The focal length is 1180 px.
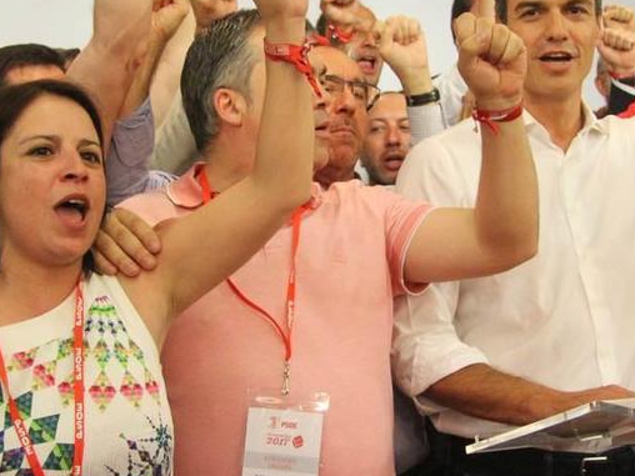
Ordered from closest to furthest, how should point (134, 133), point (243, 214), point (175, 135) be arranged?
point (243, 214), point (134, 133), point (175, 135)

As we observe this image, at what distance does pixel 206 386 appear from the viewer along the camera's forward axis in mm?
1805

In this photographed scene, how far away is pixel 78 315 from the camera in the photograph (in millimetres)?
1614

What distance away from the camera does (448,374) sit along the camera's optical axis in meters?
1.97

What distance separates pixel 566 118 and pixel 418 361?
55 centimetres

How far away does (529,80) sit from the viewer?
2163mm

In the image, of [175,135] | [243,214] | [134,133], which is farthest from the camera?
[175,135]

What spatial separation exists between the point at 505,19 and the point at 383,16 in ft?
6.65

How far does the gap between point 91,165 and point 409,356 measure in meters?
0.66

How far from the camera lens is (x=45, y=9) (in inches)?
154

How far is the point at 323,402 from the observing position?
5.89ft

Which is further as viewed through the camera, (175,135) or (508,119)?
(175,135)

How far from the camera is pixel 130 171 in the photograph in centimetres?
216

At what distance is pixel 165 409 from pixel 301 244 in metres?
0.41

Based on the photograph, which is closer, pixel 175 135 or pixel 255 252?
pixel 255 252

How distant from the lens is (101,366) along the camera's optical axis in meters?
1.57

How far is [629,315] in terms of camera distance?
2057 millimetres

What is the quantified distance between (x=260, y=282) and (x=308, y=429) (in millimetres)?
246

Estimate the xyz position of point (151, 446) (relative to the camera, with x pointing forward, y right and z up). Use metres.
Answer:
(1.56, -0.22, -0.27)

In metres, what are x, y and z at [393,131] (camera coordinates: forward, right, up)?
(3.12, 0.20, 0.28)

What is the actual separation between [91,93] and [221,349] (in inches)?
18.0

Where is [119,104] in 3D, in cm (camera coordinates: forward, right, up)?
(194, -33, 22)
